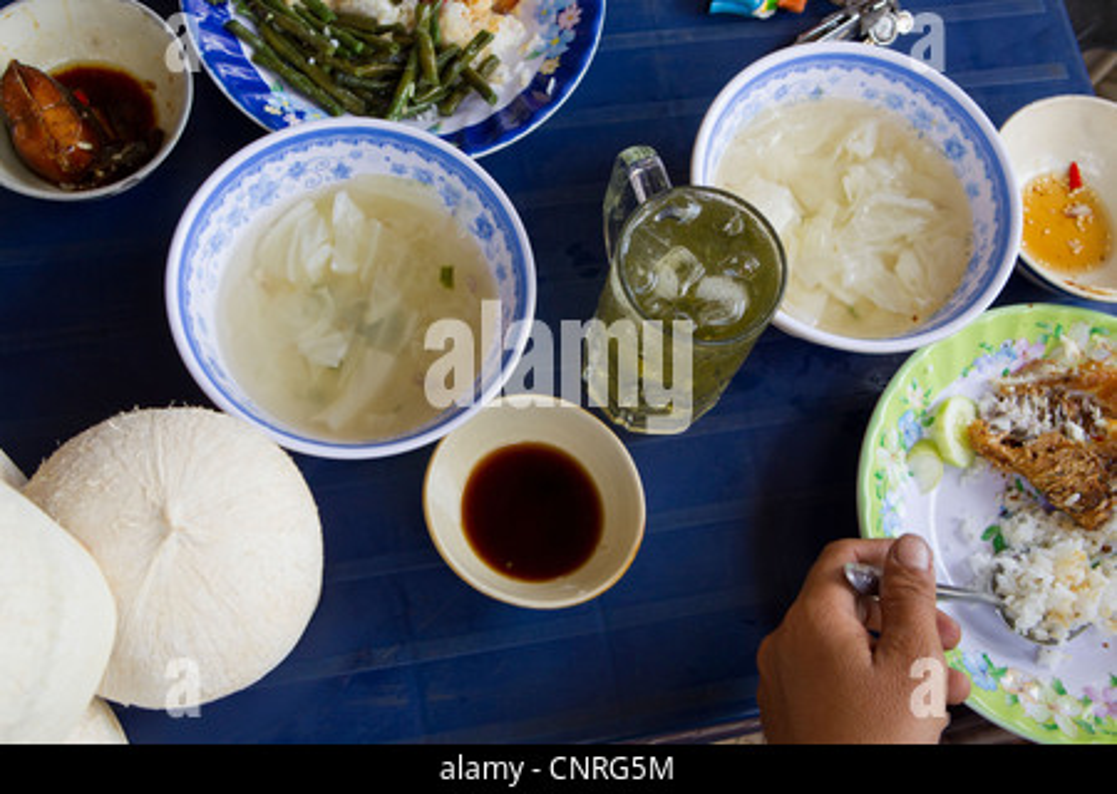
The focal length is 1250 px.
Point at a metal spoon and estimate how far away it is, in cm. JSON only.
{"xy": [872, 586], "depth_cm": 60.2}
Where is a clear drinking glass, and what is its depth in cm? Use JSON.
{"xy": [676, 296], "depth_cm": 60.9}
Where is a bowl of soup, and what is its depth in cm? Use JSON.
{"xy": [351, 289], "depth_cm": 63.6}
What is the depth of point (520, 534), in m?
0.63
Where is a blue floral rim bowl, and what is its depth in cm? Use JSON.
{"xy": [309, 174], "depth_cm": 61.3}
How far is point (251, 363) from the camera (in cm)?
60.0
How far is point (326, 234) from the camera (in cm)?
62.8
